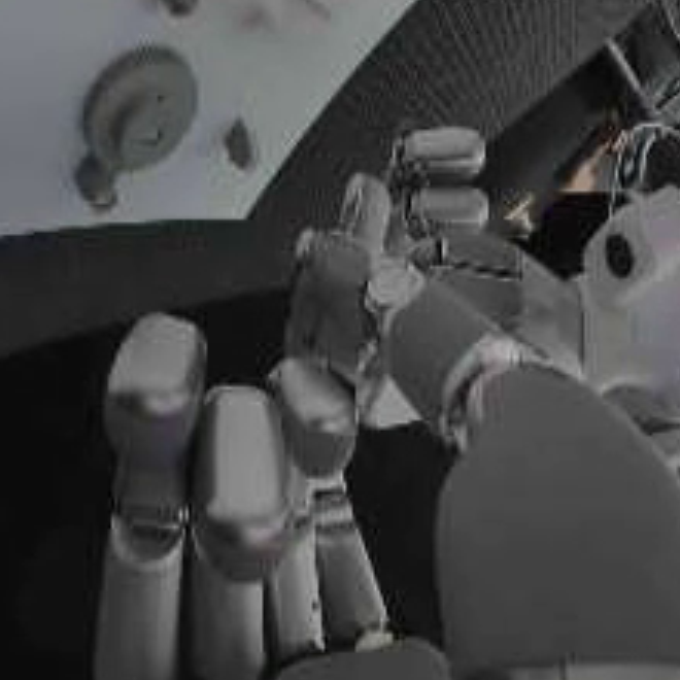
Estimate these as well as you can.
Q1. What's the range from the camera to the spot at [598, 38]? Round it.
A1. Approx. 46 cm

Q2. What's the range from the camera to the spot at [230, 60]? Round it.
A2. Approx. 21 cm

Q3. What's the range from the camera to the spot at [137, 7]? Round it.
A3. Approx. 15 cm

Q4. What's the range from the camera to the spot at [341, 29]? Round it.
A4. Approx. 24 cm

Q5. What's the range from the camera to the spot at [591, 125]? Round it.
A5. Approx. 105 cm

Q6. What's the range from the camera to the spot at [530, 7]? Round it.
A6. Approx. 33 cm

